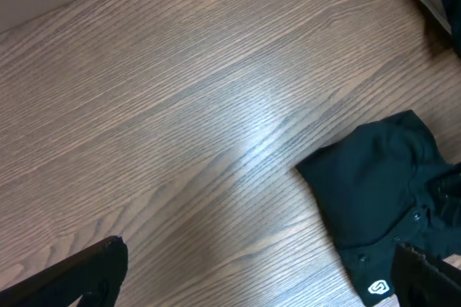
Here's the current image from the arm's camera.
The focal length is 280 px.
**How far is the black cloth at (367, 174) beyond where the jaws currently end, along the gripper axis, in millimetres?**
209mm

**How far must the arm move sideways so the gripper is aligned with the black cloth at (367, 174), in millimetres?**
right by 123mm

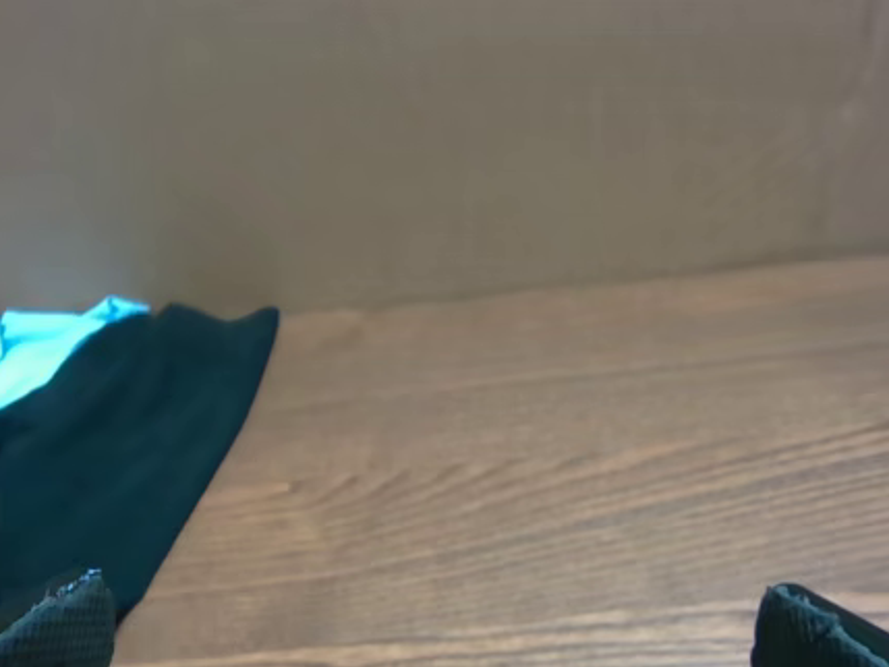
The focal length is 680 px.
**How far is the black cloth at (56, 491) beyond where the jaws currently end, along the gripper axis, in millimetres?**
245mm

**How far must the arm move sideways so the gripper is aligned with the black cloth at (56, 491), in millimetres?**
left by 222mm

